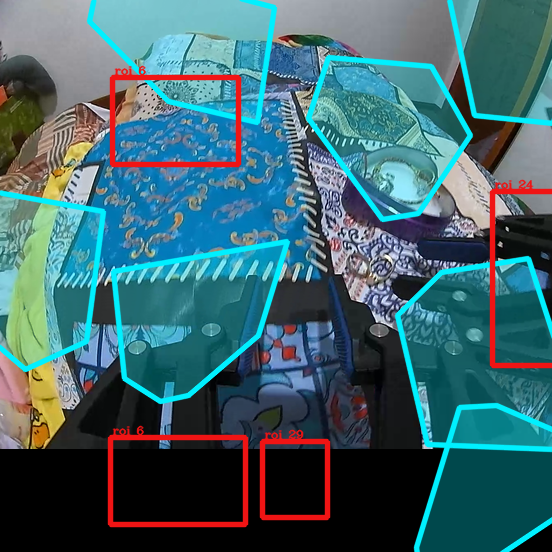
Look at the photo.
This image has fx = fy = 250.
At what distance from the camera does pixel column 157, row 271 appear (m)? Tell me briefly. Close to 0.144 metres.
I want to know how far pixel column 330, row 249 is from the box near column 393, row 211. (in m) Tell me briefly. I'd say 0.059 metres.
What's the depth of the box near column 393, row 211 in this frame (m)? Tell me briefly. Roughly 0.182 metres from the viewpoint.
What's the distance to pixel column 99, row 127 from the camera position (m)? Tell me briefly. Approximately 0.652 metres.
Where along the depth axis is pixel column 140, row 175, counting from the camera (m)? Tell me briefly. Roughly 0.213 metres.
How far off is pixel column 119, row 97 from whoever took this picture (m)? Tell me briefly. The depth is 0.662 metres.
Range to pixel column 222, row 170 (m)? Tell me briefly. Looks like 0.223 metres.
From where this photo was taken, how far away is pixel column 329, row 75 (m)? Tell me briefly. The camera is 0.638 metres from pixel column 329, row 75.
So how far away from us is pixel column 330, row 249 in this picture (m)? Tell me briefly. 0.190 metres.
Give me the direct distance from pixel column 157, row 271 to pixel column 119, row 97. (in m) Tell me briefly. Best guess: 0.842 metres.
